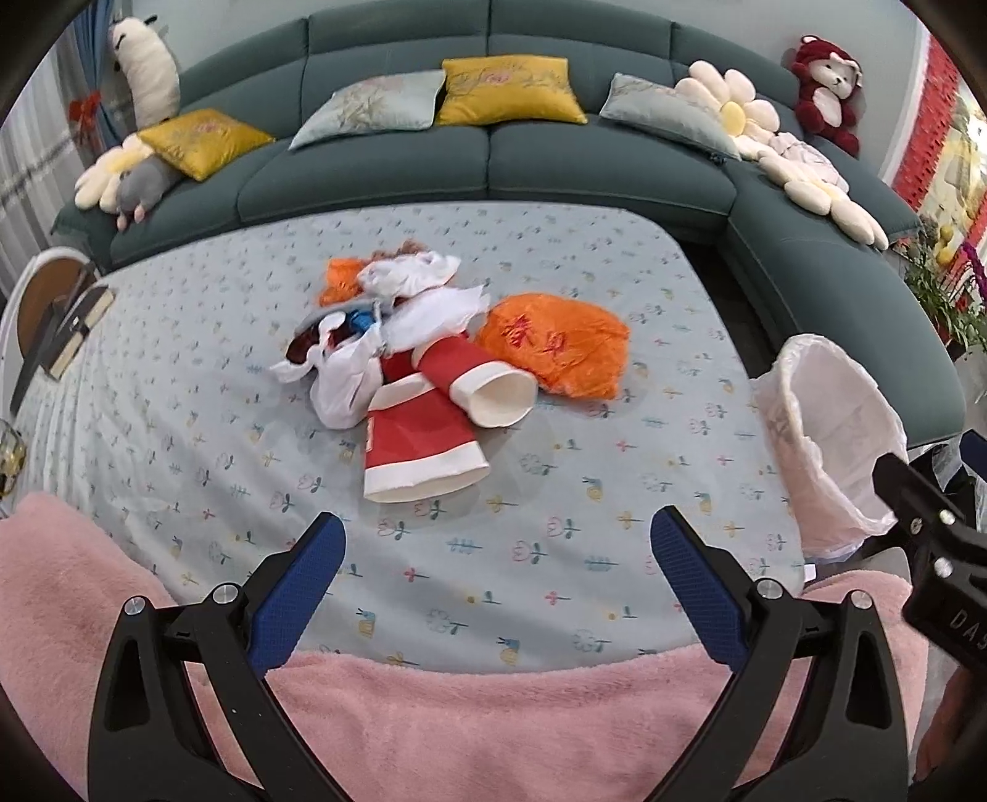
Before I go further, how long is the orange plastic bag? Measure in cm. 13.0
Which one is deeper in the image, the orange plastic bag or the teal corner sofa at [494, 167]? teal corner sofa
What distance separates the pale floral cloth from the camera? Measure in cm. 25.2
